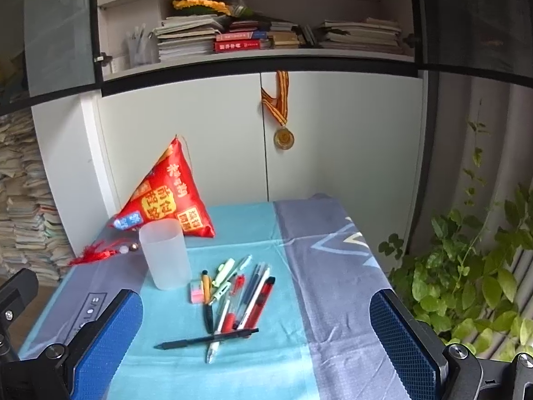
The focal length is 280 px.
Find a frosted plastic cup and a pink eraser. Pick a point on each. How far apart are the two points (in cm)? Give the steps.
Frosted plastic cup: at (164, 255), depth ≈ 39.8 cm
Pink eraser: at (196, 291), depth ≈ 41.4 cm
Gap in the image plane ≈ 7.2 cm
Depth gap = 41.4 - 39.8 = 1.6 cm
Distance = sqrt(gap in the image plane^2 + depth gap^2) = sqrt(7.2^2 + 1.6^2) = 7.4 cm
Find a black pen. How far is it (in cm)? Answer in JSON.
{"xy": [207, 340], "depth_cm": 32.9}
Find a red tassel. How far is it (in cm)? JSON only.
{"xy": [95, 255], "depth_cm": 50.8}
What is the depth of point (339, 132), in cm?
81.1
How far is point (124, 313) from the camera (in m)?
0.093
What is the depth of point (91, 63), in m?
0.688
